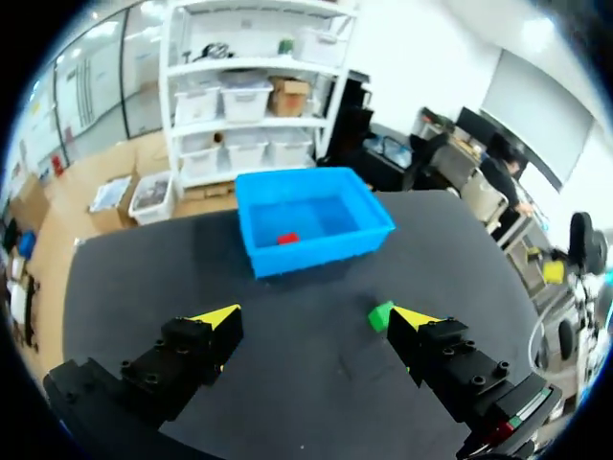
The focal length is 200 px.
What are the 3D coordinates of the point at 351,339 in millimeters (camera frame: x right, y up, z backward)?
(49, -144, -248)

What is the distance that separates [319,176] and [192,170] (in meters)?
1.228

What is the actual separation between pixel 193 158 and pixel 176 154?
13.8 centimetres

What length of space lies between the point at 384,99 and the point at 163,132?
2.864 meters

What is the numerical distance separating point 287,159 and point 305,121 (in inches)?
13.03

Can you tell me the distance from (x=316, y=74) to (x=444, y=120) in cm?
167.9

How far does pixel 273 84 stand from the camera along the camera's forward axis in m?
1.069

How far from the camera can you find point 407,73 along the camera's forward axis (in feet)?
4.693

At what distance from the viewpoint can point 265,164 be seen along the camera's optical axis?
1.425 metres

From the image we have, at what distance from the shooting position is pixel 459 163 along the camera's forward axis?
2.171 m

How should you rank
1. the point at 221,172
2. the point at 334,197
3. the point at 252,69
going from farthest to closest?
the point at 221,172 → the point at 252,69 → the point at 334,197

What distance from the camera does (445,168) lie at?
2385 mm

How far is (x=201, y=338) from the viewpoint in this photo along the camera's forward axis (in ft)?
0.205

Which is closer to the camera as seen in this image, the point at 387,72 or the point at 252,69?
the point at 252,69

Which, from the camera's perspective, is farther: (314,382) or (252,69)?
(252,69)

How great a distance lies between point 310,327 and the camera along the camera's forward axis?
250mm

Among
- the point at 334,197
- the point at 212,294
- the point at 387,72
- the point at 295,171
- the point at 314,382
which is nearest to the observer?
the point at 314,382

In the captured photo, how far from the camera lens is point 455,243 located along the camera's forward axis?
0.438 metres

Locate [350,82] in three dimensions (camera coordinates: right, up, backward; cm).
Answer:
(28.5, 123.8, -129.6)

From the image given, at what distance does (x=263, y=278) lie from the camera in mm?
284

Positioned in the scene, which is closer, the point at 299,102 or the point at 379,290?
the point at 379,290

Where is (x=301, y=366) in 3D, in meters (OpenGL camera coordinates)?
(-0.017, -0.163, -0.212)

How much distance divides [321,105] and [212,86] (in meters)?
0.974
